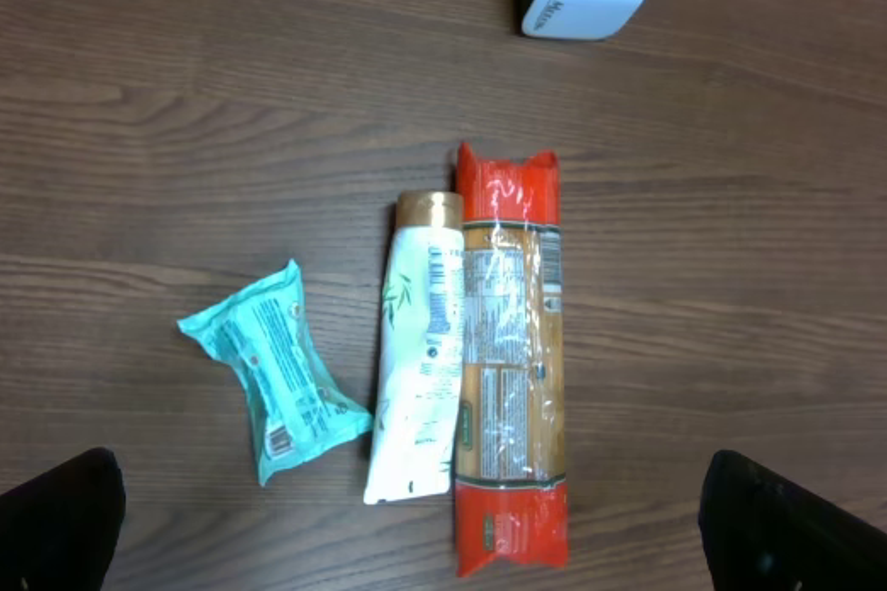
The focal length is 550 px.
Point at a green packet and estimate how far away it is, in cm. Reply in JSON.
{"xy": [252, 333], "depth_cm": 35.4}
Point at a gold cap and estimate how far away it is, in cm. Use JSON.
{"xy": [429, 208], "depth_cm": 37.6}
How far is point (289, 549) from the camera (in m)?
0.375
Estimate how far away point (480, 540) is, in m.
0.373
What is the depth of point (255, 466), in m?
0.375
